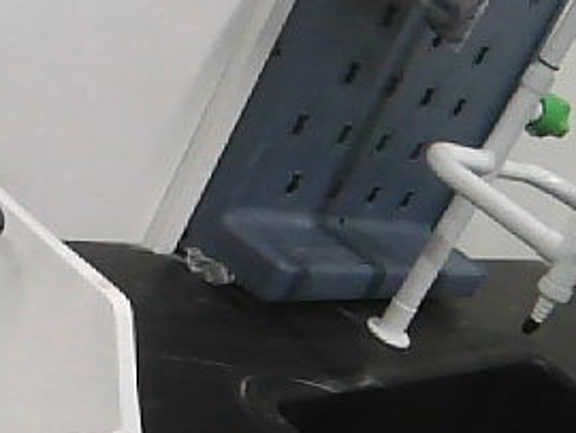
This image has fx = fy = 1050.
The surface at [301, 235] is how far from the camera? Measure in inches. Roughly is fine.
37 inches
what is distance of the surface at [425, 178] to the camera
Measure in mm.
1121 millimetres
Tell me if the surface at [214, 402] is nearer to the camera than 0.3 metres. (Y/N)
N
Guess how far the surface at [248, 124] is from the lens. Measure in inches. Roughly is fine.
35 inches
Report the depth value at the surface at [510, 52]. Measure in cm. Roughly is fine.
110 centimetres
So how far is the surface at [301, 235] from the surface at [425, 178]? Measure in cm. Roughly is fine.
22 centimetres
